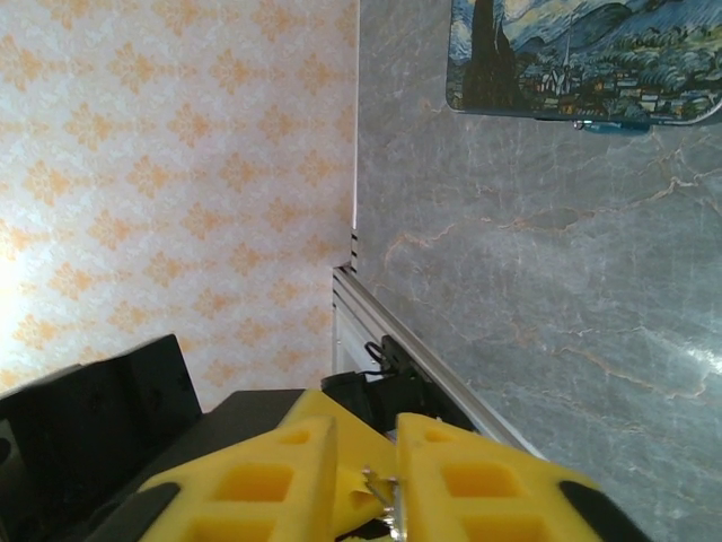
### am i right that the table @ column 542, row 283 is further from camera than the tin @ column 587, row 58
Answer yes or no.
Yes.

